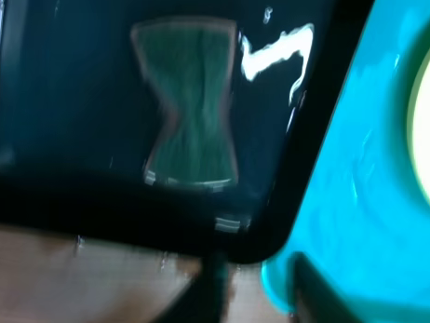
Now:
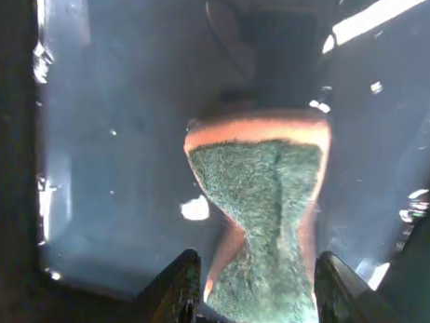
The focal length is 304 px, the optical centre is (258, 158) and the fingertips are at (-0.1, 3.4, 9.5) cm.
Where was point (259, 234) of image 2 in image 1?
[189, 98]
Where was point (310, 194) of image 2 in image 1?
[224, 69]
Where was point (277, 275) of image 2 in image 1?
[204, 139]
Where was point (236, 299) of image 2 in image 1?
[173, 159]
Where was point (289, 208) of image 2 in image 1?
[210, 80]
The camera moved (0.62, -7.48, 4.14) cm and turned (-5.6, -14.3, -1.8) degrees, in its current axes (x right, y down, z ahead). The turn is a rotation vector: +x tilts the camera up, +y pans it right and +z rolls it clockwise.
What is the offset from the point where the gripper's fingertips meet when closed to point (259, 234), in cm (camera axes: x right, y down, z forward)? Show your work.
In image 1: (189, 98)
Lens distortion: small
Corrected for the turn = (189, 98) rotated by (5.6, 14.3, 1.8) degrees = (268, 67)
Disparity in y = 67 − 234 = -167 px
Pixels from centre = 67 − 158 = -91 px
Depth = (focal length × move down − pixels from centre × move ahead) ÷ disparity = (304 × (-7.48) − (-91) × 4.14) ÷ (-167) = (-2273.92 − (-376.74)) ÷ (-167) = -1897.18 ÷ (-167) = 11.4 cm
Right of the camera = (x − centre x) × depth ÷ focal length = (259 − 258) × 11.4 ÷ 304 = 0.0 cm
Down from the camera = (y − centre y) × depth ÷ focal length = (234 − 158) × 11.4 ÷ 304 = 2.9 cm
From the fingertips = (right, down, depth) − fingertips = (0.0, 2.9, 11.4) − (-0.1, 3.4, 9.5) = (0.1, -0.5, 1.9) cm
Is that point where the fingertips would close? no
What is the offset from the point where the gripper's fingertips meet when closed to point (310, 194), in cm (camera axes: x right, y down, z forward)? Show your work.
In image 1: (224, 69)
Lens distortion: small
Corrected for the turn = (224, 69) rotated by (5.6, 14.3, 1.8) degrees = (304, 35)
Disparity in y = 35 − 194 = -159 px
Pixels from centre = 35 − 158 = -123 px
Depth = (focal length × move down − pixels from centre × move ahead) ÷ disparity = (304 × (-7.48) − (-123) × 4.14) ÷ (-159) = (-2273.92 − (-509.22)) ÷ (-159) = -1764.7 ÷ (-159) = 11.1 cm
Right of the camera = (x − centre x) × depth ÷ focal length = (310 − 258) × 11.1 ÷ 304 = 1.9 cm
Down from the camera = (y − centre y) × depth ÷ focal length = (194 − 158) × 11.1 ÷ 304 = 1.3 cm
From the fingertips = (right, down, depth) − fingertips = (1.9, 1.3, 11.1) − (-0.1, 3.4, 9.5) = (2.0, -2.1, 1.6) cm
Is that point where the fingertips would close? no
